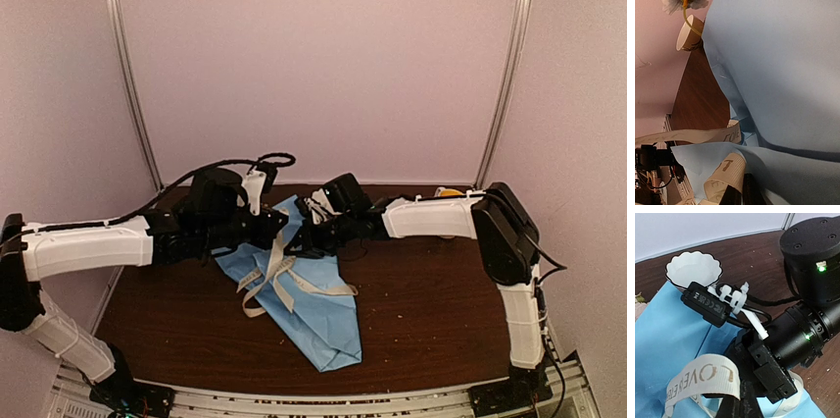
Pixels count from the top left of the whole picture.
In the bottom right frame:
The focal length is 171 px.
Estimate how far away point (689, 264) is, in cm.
44.2
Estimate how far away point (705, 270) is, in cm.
44.5
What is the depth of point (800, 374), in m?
0.326
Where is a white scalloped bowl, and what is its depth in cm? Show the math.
Location: (693, 268)
Opposite edges: (666, 271), (721, 267)
Size in the image = √((721 − 666)² + (271 − 267)²) = 55 px
Actual size ≈ 13.7 cm
Distance = focal length × actual size / size in the image = 171 × 13.7 / 55 = 42.6 cm
